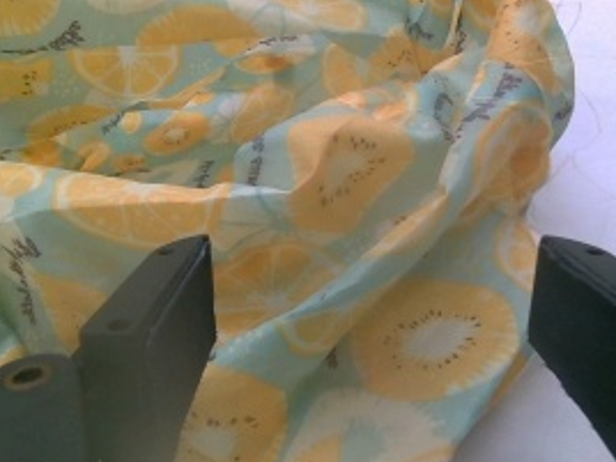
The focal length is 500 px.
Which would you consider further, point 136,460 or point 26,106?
point 26,106

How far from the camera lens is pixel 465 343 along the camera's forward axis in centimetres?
15.8

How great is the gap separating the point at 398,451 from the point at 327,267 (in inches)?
2.36

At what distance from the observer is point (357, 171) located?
15.6 cm

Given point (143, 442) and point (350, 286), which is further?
point (350, 286)

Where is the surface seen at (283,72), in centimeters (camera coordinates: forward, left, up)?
(23.2, 1.1, 7.3)

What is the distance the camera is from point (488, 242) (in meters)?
0.177

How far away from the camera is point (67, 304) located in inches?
6.69

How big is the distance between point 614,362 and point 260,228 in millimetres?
104

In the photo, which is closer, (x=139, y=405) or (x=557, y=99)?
(x=139, y=405)

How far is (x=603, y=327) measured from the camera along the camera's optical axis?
0.075m

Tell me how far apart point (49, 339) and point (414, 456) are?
12.8 centimetres

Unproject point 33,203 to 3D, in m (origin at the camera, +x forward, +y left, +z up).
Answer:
(0.162, 0.087, 0.009)

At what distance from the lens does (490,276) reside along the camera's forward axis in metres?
0.171

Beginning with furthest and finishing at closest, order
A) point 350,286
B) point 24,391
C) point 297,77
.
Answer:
point 297,77, point 350,286, point 24,391

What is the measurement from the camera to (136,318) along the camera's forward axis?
7.2cm

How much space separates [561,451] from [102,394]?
0.462 ft

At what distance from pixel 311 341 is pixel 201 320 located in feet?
0.200

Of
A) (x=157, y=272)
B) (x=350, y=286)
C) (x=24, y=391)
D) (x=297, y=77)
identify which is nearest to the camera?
(x=24, y=391)

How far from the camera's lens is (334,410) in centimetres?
15.5

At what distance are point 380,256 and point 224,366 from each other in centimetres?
5.5

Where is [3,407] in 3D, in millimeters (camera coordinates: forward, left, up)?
(58, 35, -20)

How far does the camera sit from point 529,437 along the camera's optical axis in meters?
0.154
